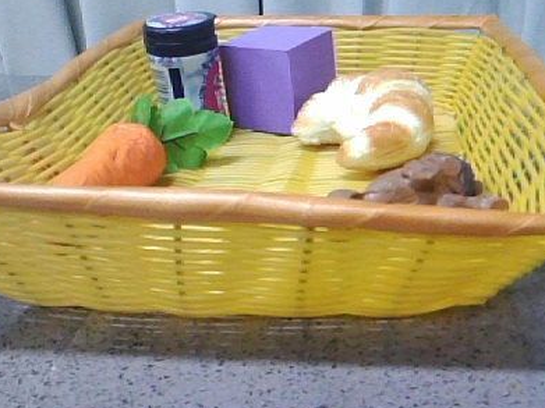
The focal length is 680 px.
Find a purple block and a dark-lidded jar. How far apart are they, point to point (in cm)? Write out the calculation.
Purple block: pixel (275, 66), depth ~ 47.4 cm
Dark-lidded jar: pixel (179, 38), depth ~ 44.2 cm
Difference across the image ~ 6.1 cm
Depth difference = 47.4 - 44.2 = 3.2 cm
Total distance = sqrt(difference across the image**2 + depth difference**2) = sqrt(6.1**2 + 3.2**2) = 6.9 cm
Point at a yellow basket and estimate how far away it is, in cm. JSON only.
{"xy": [237, 236], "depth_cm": 23.5}
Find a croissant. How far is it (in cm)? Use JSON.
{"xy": [377, 113], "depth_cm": 42.0}
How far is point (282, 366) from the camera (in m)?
0.266
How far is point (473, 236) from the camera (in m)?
0.224
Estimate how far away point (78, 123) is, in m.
0.431
